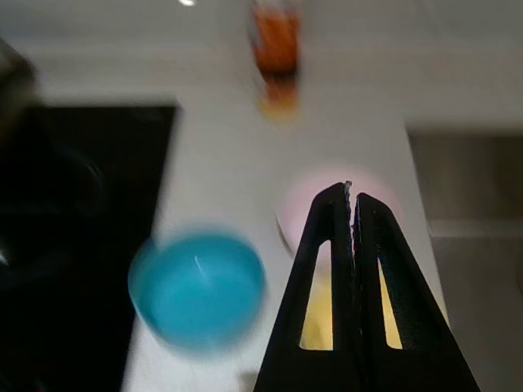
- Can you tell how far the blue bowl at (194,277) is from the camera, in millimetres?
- 469 millimetres.
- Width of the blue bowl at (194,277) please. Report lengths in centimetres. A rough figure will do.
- 12 centimetres.
